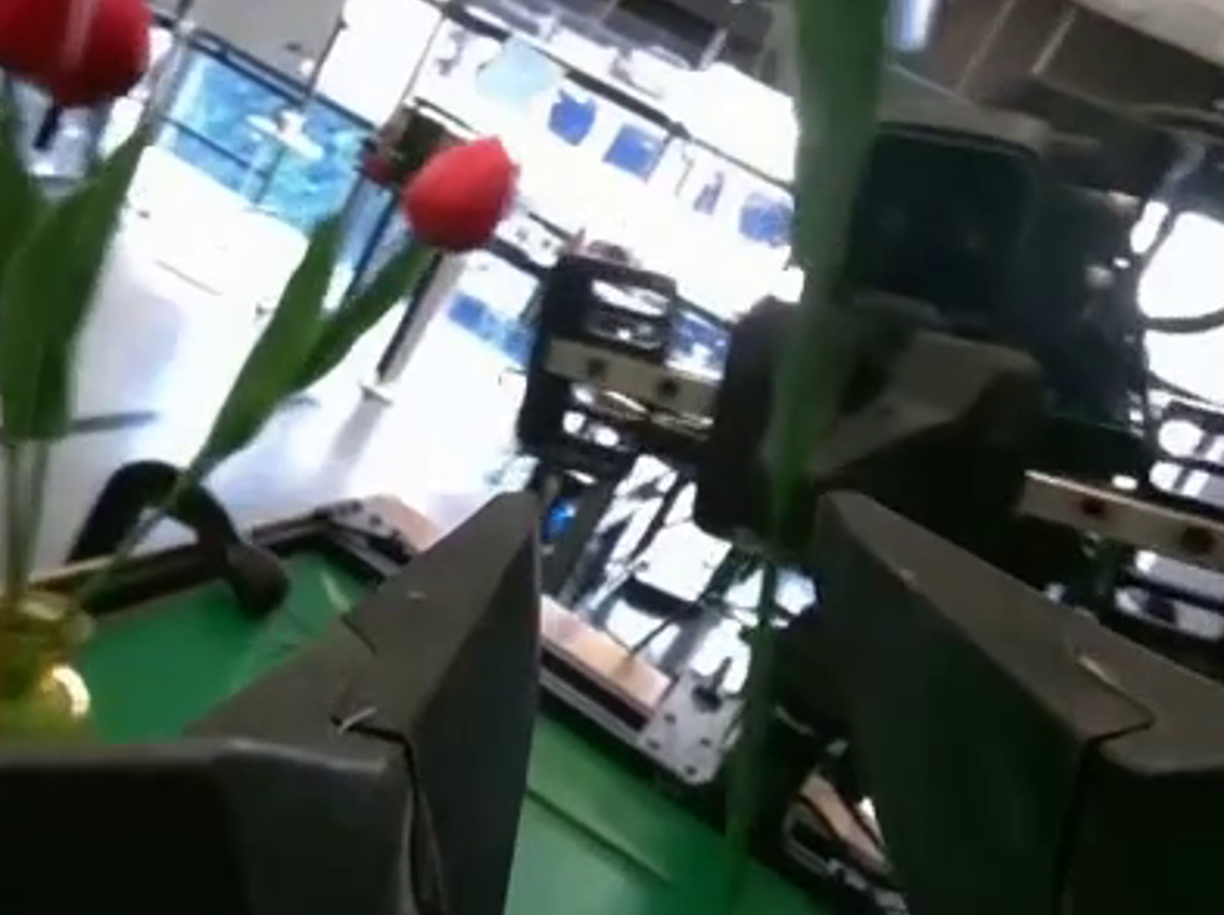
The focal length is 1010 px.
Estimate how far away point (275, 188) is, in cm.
497.3
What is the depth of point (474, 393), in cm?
454.7
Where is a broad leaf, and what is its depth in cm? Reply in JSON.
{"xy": [384, 290], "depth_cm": 34.3}
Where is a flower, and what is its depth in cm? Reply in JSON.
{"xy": [48, 4], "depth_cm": 25.7}
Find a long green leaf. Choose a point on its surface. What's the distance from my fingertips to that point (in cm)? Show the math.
Where the fingertips would meet: at (680, 544), depth ≈ 11.0 cm
Long green leaf: at (60, 259), depth ≈ 28.3 cm
Ahead = object depth - fingertip depth = 28.3 - 11.0 = 17.3 cm
Right of the fingertips ≈ -15.8 cm
Down from the fingertips ≈ -5.0 cm
Distance = sqrt(ahead^2 + right^2 + down^2) = sqrt(17.3^2 + (-15.8)^2 + (-5.0)^2) = 24.0 cm
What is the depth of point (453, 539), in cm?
9.2
